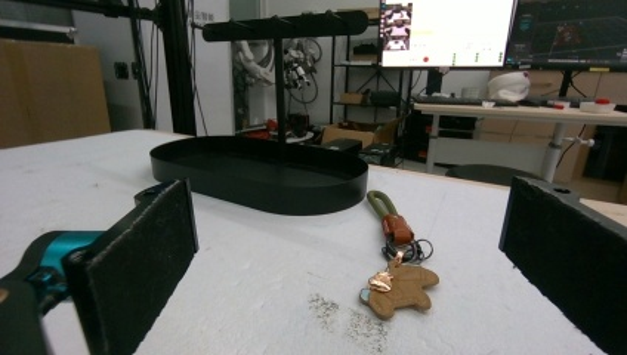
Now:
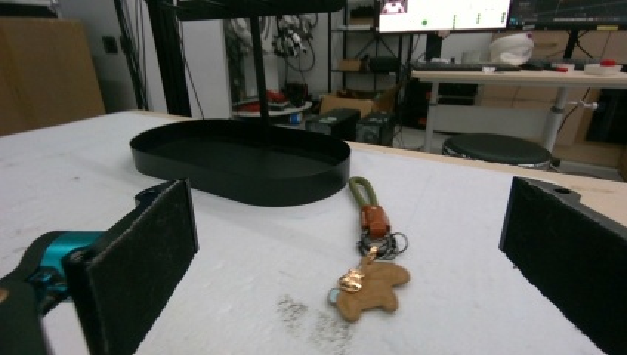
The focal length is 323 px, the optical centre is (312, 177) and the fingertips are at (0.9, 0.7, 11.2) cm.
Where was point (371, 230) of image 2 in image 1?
[396, 236]
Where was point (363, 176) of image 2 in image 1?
[379, 190]
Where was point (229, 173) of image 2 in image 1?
[252, 182]
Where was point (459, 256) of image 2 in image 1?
[483, 263]
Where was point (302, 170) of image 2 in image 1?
[320, 182]
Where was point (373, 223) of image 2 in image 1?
[397, 230]
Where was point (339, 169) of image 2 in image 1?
[356, 182]
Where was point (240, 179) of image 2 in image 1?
[262, 188]
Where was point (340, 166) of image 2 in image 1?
[358, 179]
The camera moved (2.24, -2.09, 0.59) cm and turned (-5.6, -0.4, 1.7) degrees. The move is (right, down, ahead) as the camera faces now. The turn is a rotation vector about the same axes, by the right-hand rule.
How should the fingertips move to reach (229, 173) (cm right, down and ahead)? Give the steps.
In image 1: (252, 182)
Lens distortion: small
Corrected for the turn = (252, 182) rotated by (5.6, 0.4, -1.7) degrees = (254, 152)
Disparity in x = 254 − 229 = 25 px
Pixels from centre = 254 − 312 = -58 px
Depth = (focal length × move right − pixels from centre × move ahead) / disparity = (323 × 2.24 − (-58) × 0.59) / 25 = (723.52 − (-34.22)) / 25 = 757.74 / 25 = 30.3 cm
Right of the camera = (x − centre x) × depth / focal length = (229 − 312) × 30.3 / 323 = -7.8 cm
Down from the camera = (y − centre y) × depth / focal length = (173 − 177) × 30.3 / 323 = -0.4 cm
Offset = (right, down, depth) − fingertips = (-7.8, -0.4, 30.3) − (0.9, 0.7, 11.2) = (-8.7, -1.1, 19.1) cm
Is that point where the fingertips would close? no
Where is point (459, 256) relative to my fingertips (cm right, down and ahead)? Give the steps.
In image 1: (483, 263)
Lens distortion: small
Corrected for the turn = (483, 263) rotated by (5.6, 0.4, -1.7) degrees = (484, 225)
Disparity in y = 225 − 256 = -31 px
Pixels from centre = 225 − 177 = 48 px
Depth = (focal length × move down − pixels from centre × move ahead) / disparity = (323 × (-2.09) − 48 × 0.59) / (-31) = (-675.07 − 28.32) / (-31) = -703.39 / (-31) = 22.7 cm
Right of the camera = (x − centre x) × depth / focal length = (459 − 312) × 22.7 / 323 = 10.3 cm
Down from the camera = (y − centre y) × depth / focal length = (256 − 177) × 22.7 / 323 = 5.6 cm
Offset = (right, down, depth) − fingertips = (10.3, 5.6, 22.7) − (0.9, 0.7, 11.2) = (9.4, 4.9, 11.5) cm
Is that point where the fingertips would close? no
